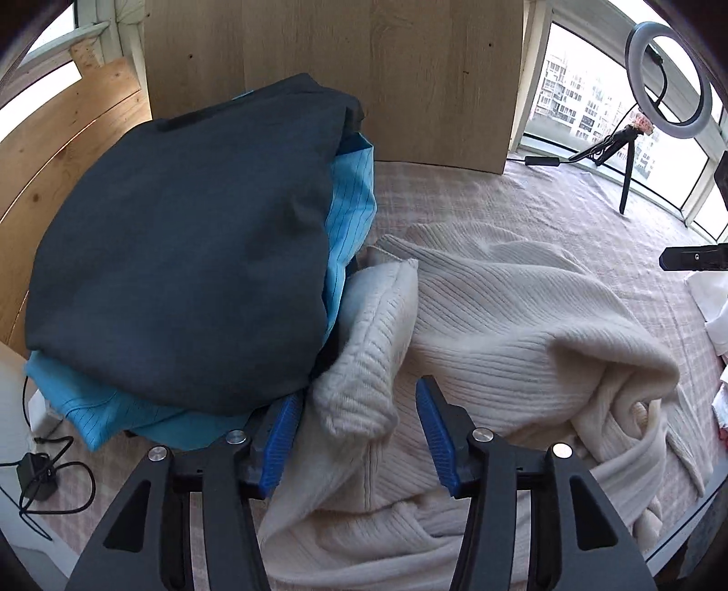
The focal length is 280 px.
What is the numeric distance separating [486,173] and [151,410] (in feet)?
1.53

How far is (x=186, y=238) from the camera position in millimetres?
95

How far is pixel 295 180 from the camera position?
0.12 m

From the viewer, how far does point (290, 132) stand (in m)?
0.14

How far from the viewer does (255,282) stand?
0.302 ft

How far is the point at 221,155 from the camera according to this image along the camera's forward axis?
12.8 centimetres

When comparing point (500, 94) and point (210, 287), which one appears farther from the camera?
point (500, 94)

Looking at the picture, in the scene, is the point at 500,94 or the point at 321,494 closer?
the point at 321,494

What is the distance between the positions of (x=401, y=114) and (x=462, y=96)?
3.57 inches

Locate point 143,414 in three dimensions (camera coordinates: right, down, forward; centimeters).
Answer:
(-11.1, 5.5, 10.4)

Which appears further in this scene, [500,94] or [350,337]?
[500,94]

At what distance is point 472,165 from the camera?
0.36 m

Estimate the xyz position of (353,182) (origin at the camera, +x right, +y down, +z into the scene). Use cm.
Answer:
(-0.4, -8.3, 17.3)

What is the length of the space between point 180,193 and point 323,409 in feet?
0.41

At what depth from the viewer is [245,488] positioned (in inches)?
2.25

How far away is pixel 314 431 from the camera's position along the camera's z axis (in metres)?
0.10

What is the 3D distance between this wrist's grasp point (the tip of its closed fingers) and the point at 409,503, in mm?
90

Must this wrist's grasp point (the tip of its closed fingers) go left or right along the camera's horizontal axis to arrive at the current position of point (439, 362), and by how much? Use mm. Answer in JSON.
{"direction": "right", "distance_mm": 47}

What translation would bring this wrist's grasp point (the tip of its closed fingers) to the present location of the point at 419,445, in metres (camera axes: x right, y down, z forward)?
(0.035, 0.046, 0.018)

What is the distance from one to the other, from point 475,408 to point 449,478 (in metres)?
0.09

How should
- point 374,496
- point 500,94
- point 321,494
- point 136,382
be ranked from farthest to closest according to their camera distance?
point 500,94, point 374,496, point 321,494, point 136,382

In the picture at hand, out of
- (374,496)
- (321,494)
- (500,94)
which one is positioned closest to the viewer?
(321,494)

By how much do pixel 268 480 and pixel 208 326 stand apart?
2.04 inches

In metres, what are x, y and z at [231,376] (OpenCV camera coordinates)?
(-0.042, 0.022, 0.082)

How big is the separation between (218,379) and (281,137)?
132mm

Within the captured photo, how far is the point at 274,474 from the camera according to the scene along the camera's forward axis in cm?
6.8

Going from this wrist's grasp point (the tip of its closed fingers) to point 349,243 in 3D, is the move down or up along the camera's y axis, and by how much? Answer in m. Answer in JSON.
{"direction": "up", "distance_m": 0.069}
